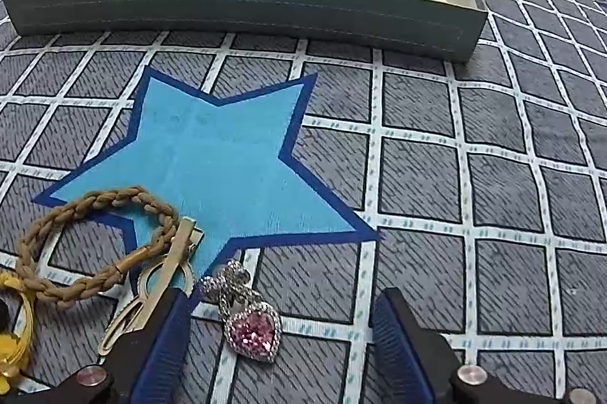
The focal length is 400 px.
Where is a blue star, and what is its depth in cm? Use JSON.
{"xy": [212, 156], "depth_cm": 15.9}
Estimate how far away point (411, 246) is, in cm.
13.7
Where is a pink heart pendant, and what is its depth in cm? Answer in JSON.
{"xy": [252, 330], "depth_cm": 11.6}
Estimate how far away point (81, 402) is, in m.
0.07
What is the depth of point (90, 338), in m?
0.12
